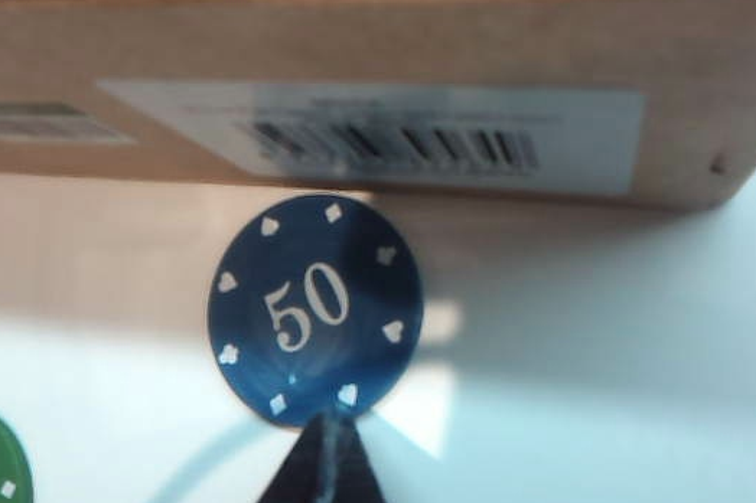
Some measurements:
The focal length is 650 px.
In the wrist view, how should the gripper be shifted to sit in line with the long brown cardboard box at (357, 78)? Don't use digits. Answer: Right by one centimetre, then up by six centimetres.
